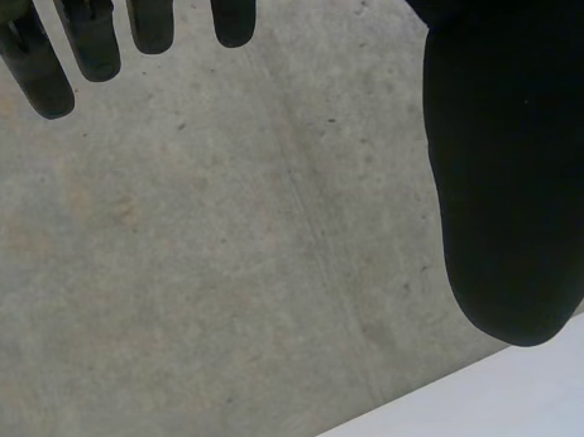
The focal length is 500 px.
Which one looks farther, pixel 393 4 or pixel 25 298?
pixel 393 4

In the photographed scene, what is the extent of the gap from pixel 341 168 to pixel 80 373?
0.471 metres

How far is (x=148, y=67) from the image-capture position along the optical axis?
683 millimetres

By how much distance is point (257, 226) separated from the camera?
0.713 meters

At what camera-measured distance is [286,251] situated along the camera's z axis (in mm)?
722

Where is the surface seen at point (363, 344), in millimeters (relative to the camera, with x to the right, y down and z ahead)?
(106, 189, 746)

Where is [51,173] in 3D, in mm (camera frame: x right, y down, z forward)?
(-326, -61, 650)

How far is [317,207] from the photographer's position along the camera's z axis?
0.735 metres

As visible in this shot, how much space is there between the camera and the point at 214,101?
2.307 ft

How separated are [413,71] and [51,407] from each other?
2.345 feet

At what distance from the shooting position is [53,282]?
64.7 cm

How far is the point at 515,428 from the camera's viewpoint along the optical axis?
593mm

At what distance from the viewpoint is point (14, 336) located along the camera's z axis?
633 millimetres

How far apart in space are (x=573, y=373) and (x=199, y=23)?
0.701m

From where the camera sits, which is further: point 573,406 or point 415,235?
point 415,235

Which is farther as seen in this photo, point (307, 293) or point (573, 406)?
point (307, 293)

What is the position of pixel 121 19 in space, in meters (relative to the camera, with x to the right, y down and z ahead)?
(-0.235, -0.275, 0.675)

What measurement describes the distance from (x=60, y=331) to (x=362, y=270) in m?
0.438

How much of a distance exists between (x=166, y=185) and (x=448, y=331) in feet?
1.575

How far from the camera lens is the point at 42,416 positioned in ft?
2.095

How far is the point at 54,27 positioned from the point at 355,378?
65.6 centimetres
